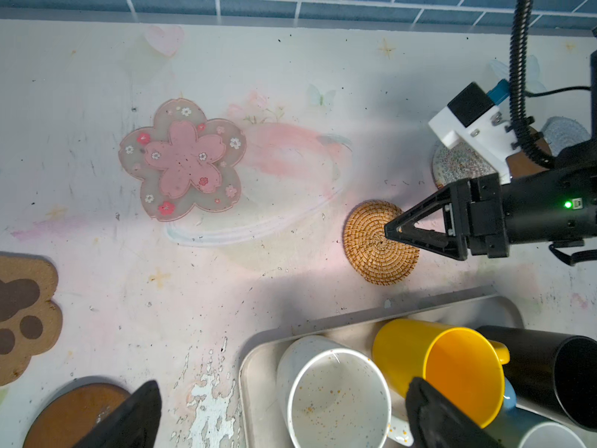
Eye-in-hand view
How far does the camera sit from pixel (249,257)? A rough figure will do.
roughly 31 cm
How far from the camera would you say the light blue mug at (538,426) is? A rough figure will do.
roughly 22 cm
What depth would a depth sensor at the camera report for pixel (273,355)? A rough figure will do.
roughly 28 cm
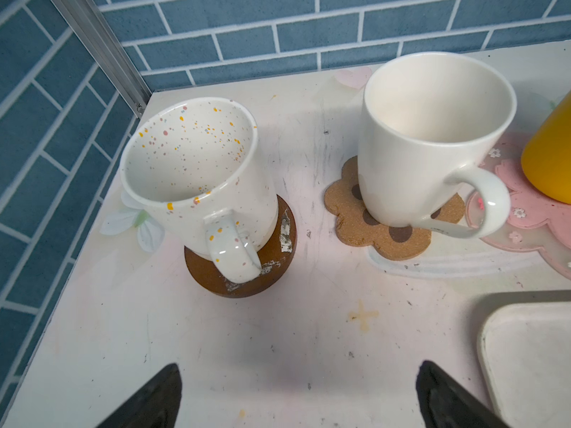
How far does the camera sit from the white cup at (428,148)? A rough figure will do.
roughly 12 cm
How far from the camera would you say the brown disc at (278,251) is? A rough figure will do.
roughly 21 cm
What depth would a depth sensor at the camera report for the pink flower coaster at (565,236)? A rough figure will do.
roughly 19 cm
